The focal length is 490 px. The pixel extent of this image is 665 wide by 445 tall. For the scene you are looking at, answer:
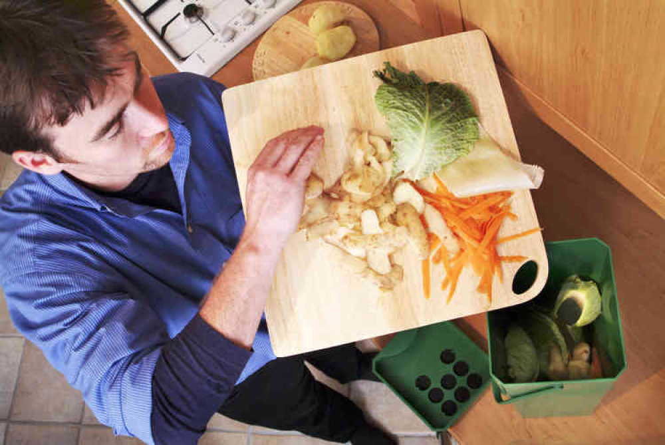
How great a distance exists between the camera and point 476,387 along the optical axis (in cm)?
130

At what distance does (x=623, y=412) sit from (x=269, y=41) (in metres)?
1.35

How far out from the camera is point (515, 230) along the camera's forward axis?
1.02m

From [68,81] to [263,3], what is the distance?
83 centimetres

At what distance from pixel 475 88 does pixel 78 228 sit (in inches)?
37.9

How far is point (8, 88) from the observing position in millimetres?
807

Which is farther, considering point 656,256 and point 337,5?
point 337,5

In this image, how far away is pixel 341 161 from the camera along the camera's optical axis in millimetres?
1098

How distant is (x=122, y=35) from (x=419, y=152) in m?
0.63

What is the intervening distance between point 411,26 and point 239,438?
6.26ft

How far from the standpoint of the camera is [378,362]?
4.36ft

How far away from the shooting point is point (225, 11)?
5.09 ft

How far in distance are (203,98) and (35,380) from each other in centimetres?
199

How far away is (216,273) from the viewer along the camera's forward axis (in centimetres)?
129

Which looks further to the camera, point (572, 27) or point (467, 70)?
point (467, 70)

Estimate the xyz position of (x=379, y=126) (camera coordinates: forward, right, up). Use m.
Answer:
(1.09, 0.11, 0.22)

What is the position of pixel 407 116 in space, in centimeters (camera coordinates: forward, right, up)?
(103, 16, 22)

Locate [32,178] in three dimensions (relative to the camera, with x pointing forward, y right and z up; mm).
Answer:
(1122, -690, 101)

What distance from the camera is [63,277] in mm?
1046

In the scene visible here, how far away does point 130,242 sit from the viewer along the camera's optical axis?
3.84ft

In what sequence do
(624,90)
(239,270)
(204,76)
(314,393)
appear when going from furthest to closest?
1. (314,393)
2. (204,76)
3. (239,270)
4. (624,90)

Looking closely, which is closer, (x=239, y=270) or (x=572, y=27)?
(x=572, y=27)

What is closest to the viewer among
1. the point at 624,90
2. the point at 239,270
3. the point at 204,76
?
the point at 624,90
